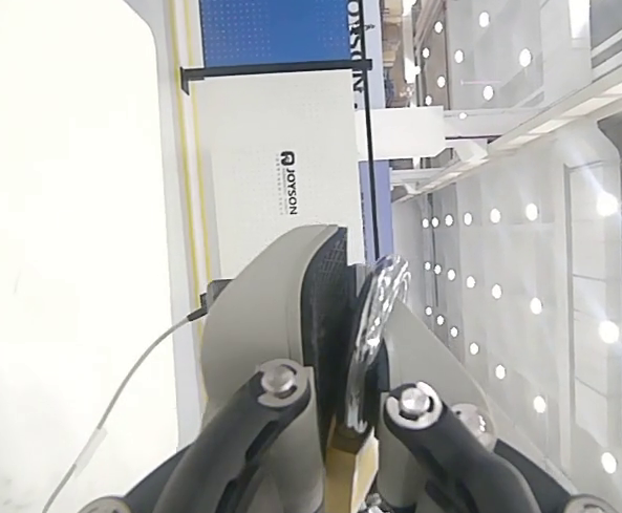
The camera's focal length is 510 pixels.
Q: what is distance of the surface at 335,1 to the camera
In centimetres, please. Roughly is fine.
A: About 308 centimetres from the camera.
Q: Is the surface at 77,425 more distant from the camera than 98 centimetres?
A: no
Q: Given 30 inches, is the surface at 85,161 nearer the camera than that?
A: yes
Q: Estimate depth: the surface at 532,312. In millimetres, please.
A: Maybe 7590 millimetres.
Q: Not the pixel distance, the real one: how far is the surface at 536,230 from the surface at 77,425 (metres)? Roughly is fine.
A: Roughly 7.81 metres.
